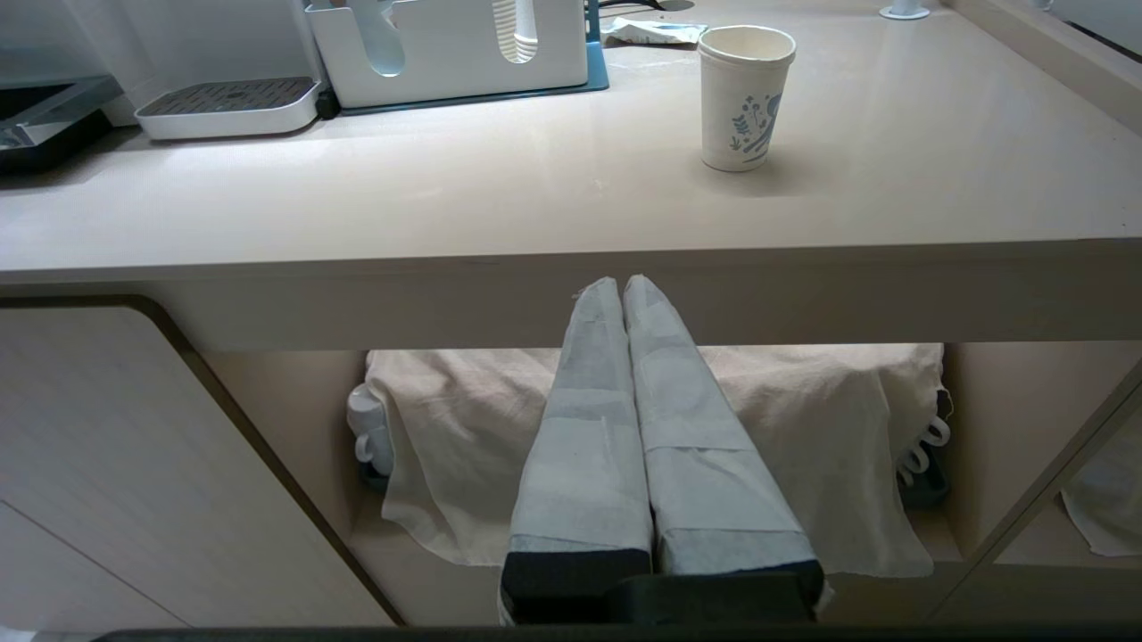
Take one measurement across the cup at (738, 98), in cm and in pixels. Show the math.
Actual size ≈ 5.8 cm
Opposite edges: (701, 98), (781, 98)
Size in pixels = 781 - 701 = 80 px
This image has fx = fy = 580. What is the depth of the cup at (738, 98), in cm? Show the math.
Depth = focal length × actual size / size in pixels = 580 × 5.8 / 80 = 42.0 cm
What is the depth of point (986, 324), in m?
0.438
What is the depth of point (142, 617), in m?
1.033
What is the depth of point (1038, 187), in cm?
42.3
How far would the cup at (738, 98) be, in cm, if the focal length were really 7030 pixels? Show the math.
Depth = focal length × actual size / size in pixels = 7030 × 5.8 / 80 = 509.7 cm
